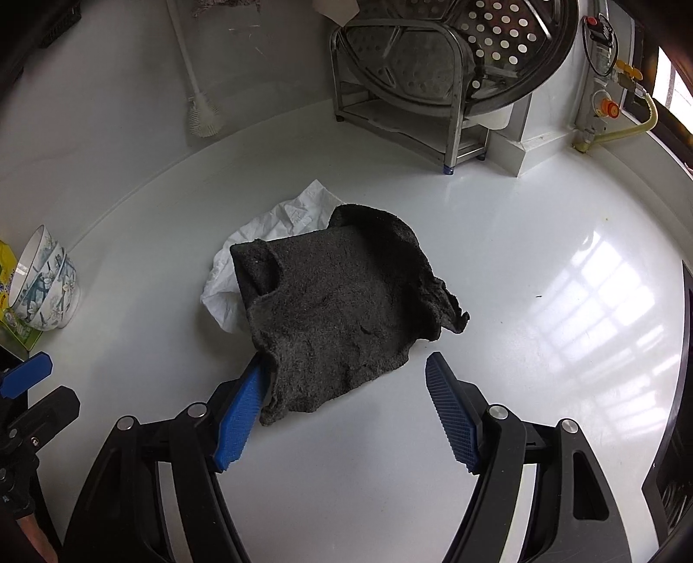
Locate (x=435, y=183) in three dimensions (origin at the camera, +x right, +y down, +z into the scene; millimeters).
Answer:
(90, -114, 246)

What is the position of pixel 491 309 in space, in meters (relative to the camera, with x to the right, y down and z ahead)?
(0.102, 0.010, 0.168)

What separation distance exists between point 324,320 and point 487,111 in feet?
0.76

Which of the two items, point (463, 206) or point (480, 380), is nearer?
point (480, 380)

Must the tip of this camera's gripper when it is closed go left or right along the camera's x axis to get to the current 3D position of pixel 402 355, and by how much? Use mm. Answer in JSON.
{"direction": "right", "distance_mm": 32}

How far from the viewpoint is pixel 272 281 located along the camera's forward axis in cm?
13.1

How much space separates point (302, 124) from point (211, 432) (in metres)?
0.40

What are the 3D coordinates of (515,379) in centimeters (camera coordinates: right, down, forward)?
(10.8, 5.4, 14.1)

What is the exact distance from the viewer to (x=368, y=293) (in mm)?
156

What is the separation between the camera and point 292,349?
109 mm

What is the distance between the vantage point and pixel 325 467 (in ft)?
0.41

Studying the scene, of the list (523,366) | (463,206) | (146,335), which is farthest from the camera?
(463,206)

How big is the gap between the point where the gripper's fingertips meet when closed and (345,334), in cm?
1.7

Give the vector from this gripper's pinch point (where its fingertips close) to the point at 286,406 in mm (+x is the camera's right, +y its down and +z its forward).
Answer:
(-28, 13, -20)

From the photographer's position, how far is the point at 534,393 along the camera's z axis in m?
0.13

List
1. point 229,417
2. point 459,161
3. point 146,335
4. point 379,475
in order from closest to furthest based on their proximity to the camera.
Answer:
point 229,417, point 379,475, point 146,335, point 459,161

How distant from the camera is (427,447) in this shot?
0.418 ft

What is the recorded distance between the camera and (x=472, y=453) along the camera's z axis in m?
0.06

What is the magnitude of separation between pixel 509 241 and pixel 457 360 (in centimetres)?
12.3

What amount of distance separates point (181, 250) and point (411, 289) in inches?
8.73

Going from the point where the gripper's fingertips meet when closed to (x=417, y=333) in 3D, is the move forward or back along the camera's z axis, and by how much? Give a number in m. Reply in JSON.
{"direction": "forward", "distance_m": 0.029}

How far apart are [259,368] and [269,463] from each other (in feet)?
0.25

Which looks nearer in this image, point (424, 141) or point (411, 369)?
point (411, 369)

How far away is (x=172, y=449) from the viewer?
2.07 inches

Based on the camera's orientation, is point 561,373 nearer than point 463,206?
Yes

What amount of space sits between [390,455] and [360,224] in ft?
0.48

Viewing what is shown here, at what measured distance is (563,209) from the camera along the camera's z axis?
0.723ft
